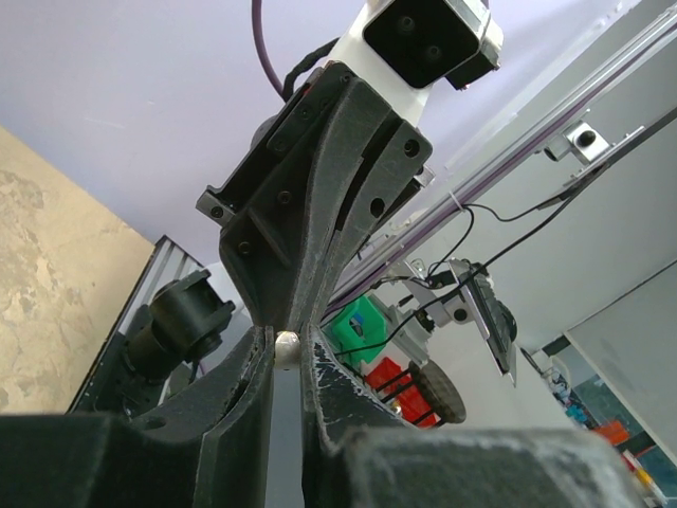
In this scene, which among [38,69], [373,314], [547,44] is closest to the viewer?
[38,69]

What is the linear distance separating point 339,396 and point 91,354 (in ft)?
1.707

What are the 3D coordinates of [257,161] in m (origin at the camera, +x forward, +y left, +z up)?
(0.218, 0.039, 0.045)

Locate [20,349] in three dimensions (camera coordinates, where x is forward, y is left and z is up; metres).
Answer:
(0.441, 0.326, -0.098)

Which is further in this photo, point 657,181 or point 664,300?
point 664,300

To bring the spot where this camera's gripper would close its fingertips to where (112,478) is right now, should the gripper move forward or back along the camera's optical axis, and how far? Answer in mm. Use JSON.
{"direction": "back", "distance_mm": 112}

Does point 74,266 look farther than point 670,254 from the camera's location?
No

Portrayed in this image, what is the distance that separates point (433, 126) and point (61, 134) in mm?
613

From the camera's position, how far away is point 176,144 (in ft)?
2.361

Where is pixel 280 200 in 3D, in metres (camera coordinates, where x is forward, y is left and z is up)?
(0.207, 0.027, 0.024)

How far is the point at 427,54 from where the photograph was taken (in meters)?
0.214

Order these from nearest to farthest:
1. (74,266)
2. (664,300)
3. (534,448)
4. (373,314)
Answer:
(534,448)
(74,266)
(373,314)
(664,300)

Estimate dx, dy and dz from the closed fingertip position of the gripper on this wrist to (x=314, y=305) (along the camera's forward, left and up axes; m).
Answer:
(0.018, -0.008, 0.008)

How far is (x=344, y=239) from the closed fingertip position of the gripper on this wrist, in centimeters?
5.4

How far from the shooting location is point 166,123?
0.703m

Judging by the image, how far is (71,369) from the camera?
47.5cm

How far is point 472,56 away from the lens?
21.0 centimetres

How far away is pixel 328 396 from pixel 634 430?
10.215 ft

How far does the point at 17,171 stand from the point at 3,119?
0.119 meters

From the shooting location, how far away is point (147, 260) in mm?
717

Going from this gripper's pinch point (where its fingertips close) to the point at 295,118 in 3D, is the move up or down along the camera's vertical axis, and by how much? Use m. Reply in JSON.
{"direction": "up", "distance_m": 0.087}

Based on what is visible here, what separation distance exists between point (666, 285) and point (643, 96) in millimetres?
1226

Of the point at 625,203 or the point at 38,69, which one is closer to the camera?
the point at 38,69

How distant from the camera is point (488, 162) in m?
0.764

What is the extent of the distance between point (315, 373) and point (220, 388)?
21 mm

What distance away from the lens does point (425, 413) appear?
1976 mm

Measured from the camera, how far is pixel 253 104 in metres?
0.711
